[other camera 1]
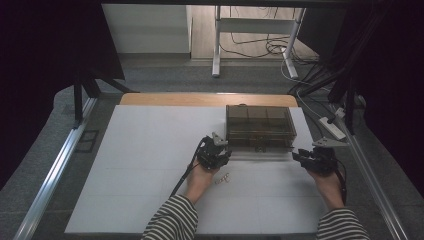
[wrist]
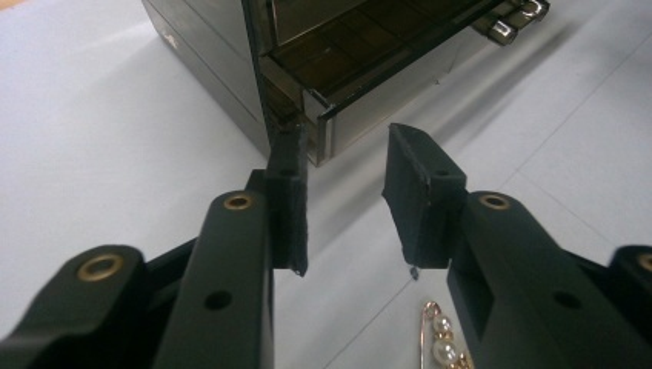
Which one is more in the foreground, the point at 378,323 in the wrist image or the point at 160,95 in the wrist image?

the point at 378,323 in the wrist image

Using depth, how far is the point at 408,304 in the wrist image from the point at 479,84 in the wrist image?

approximately 5.6 in

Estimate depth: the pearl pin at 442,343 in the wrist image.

approximately 5.2 in

